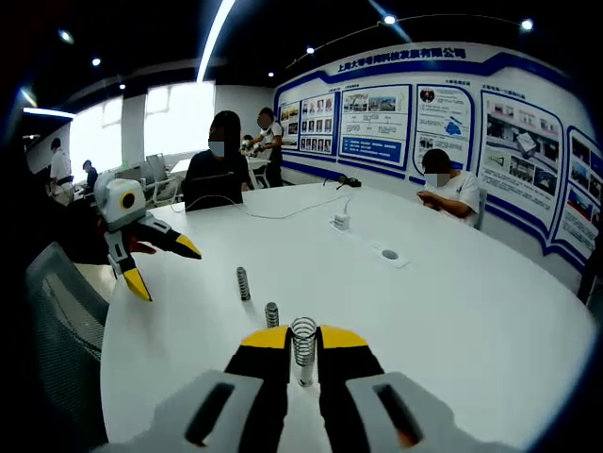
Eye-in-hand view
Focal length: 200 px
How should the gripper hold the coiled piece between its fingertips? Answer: Grip it gently from both sides so the coils don't bend or slip out.
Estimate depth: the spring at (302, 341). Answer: 0.4 ft
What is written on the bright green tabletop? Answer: The tabletop is white rather than green, and no writing can be made out on it.
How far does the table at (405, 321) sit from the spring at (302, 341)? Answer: 0.7 ft
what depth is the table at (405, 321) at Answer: 0.8 ft
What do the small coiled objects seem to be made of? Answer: They seem to be made of metal.
